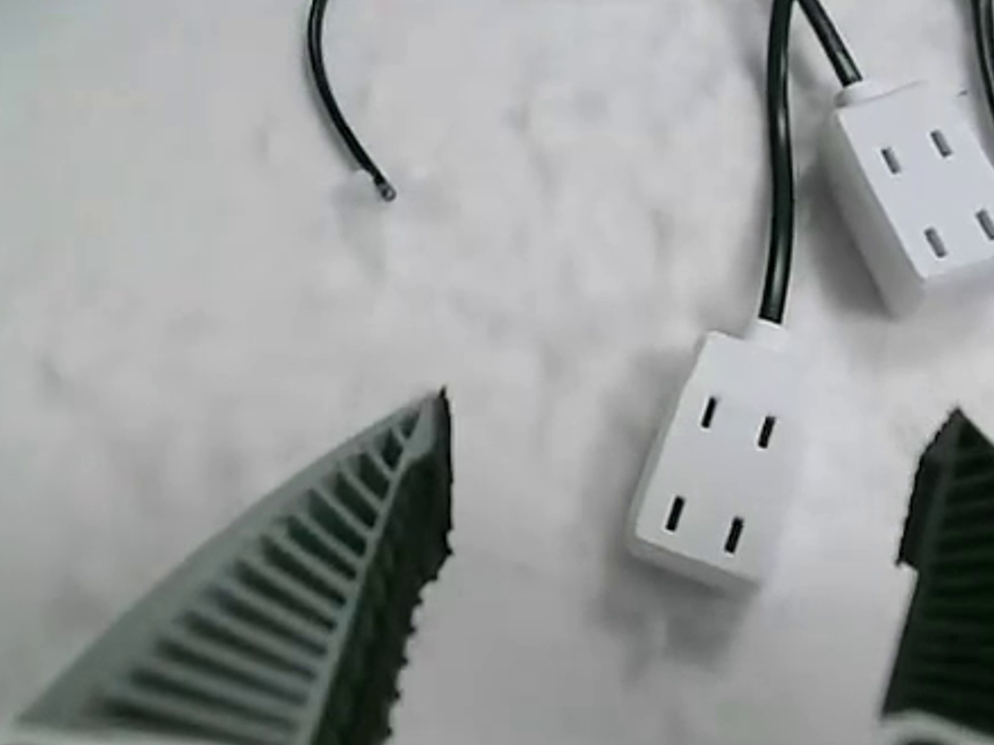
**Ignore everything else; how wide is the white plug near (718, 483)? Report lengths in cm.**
2.6 cm

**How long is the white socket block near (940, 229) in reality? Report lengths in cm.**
4.8 cm

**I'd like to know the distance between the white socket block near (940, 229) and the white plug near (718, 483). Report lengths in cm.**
6.6 cm

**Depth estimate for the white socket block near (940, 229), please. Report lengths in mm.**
201 mm

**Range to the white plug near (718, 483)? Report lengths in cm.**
19.2 cm

